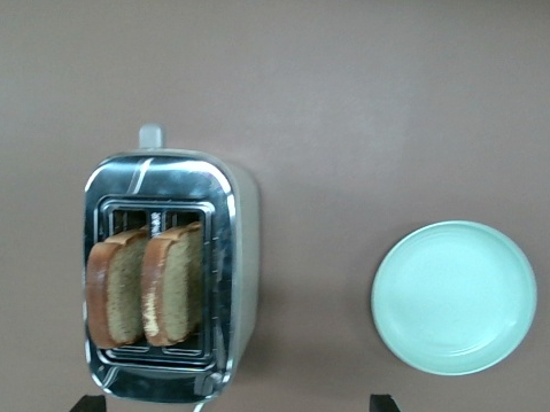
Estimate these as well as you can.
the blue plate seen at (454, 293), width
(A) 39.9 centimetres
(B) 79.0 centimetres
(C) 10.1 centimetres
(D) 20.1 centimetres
D
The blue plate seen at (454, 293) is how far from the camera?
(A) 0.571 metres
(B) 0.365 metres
A
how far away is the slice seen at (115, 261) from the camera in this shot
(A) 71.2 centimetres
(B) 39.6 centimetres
B
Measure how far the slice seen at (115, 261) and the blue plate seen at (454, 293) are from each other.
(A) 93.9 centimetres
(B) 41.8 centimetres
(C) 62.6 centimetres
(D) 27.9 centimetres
B
